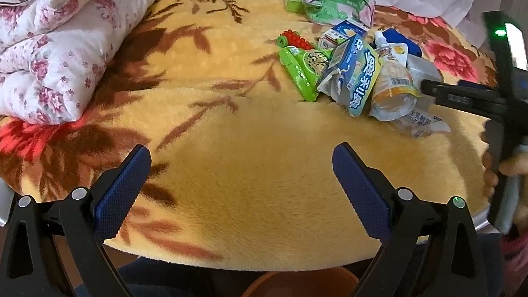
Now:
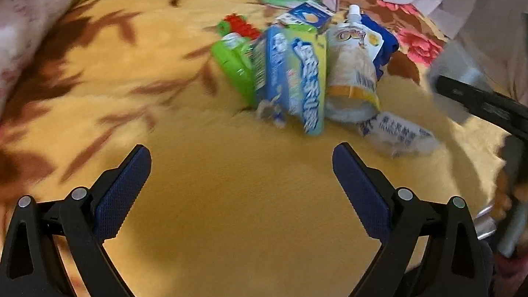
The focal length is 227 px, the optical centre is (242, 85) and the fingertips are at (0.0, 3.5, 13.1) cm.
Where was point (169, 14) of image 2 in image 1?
[235, 29]
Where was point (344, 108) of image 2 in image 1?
[384, 107]
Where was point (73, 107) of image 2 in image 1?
[164, 95]
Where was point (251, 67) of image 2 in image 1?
[311, 70]
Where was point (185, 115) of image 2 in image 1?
[258, 103]
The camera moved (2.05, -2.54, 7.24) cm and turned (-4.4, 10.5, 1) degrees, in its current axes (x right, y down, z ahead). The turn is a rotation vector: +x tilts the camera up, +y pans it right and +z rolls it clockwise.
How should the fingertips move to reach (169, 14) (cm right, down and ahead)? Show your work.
In image 1: (235, 29)
Lens distortion: too large to triangulate
Estimated depth: about 30.5 cm
Right of the camera: about -10.6 cm
Down from the camera: about -10.2 cm
From the fingertips = (right, down, depth) - fingertips = (-10.6, -10.2, 30.5) - (0.0, 3.5, 13.1) = (-10.6, -13.7, 17.4) cm
Between the fingers? no
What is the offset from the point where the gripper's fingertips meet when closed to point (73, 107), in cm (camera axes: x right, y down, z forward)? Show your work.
In image 1: (164, 95)
Lens distortion: too large to triangulate
Estimated depth: about 17.4 cm
Right of the camera: about -16.3 cm
Down from the camera: about 2.1 cm
From the fingertips = (right, down, depth) - fingertips = (-16.3, 2.1, 17.4) - (0.0, 3.5, 13.1) = (-16.3, -1.4, 4.3) cm
Between the fingers? no
